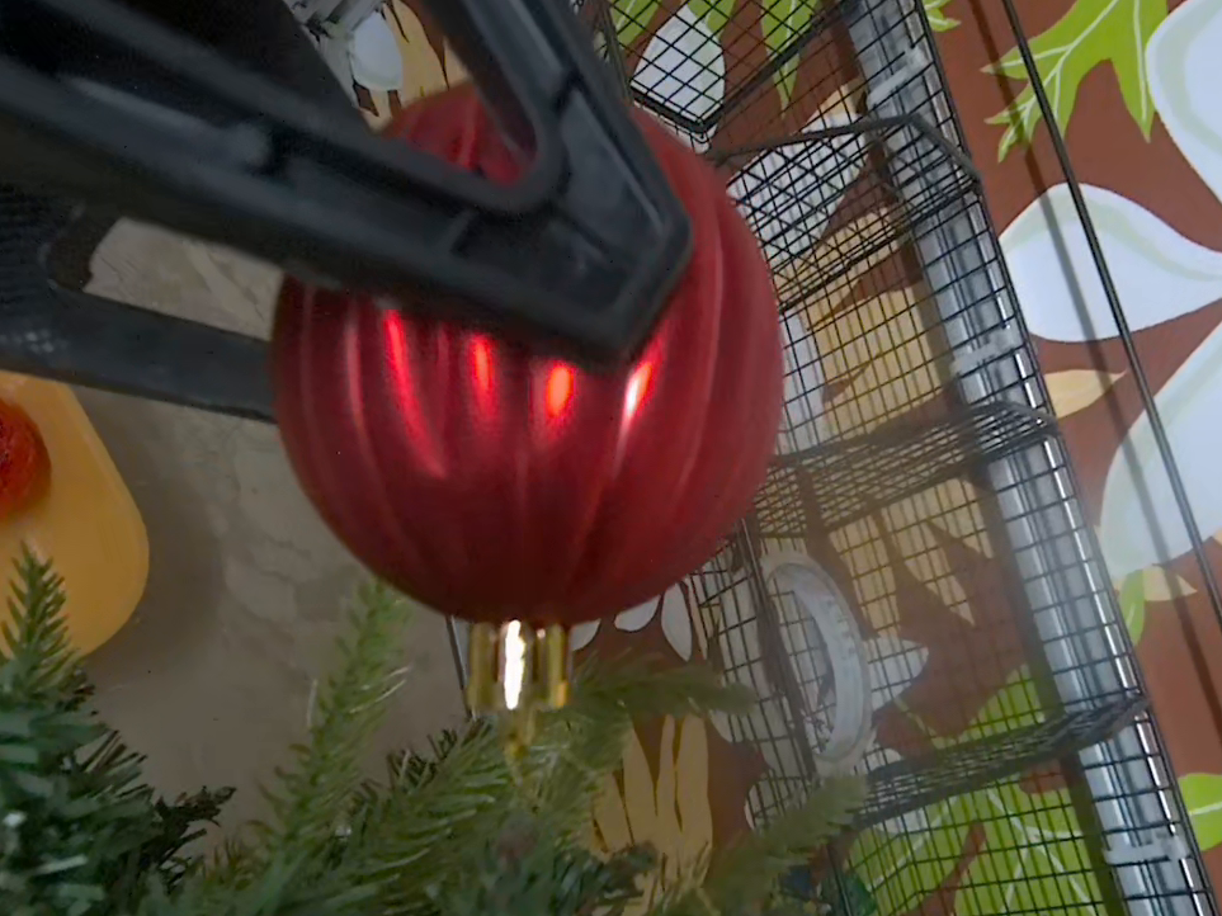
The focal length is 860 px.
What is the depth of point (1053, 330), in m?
0.394
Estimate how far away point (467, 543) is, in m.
0.084
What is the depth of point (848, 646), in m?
0.399
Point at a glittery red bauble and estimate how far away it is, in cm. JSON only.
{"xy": [531, 486], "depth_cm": 8.2}
